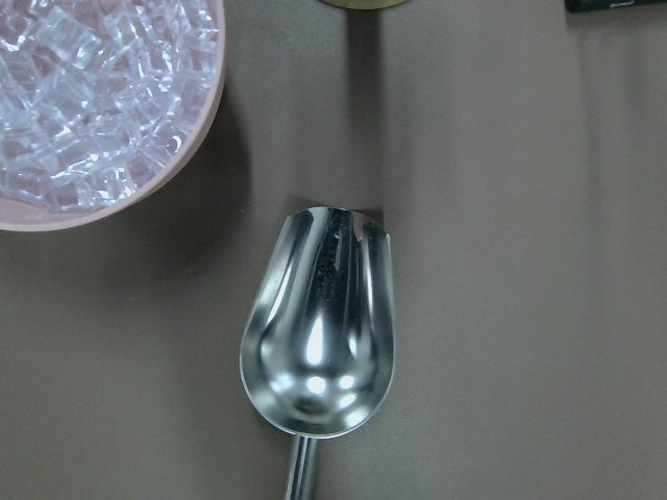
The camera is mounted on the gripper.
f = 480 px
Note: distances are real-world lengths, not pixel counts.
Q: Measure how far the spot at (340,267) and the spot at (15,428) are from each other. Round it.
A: 0.26m
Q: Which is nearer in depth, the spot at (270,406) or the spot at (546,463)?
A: the spot at (270,406)
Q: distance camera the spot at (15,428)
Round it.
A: 0.34m
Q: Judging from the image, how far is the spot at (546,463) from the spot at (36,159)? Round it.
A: 0.39m
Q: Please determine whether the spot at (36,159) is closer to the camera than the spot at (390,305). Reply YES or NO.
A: YES
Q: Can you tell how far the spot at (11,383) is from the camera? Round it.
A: 0.34m
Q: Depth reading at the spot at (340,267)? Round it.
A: 0.32m
